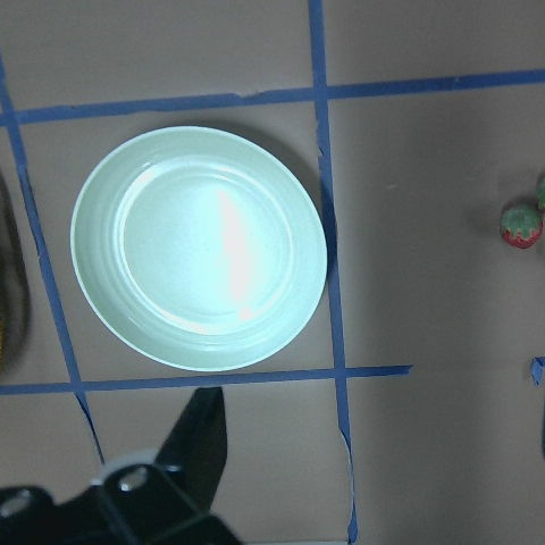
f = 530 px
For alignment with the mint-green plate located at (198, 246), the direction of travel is left.
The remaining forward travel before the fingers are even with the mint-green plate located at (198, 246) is 27 centimetres.
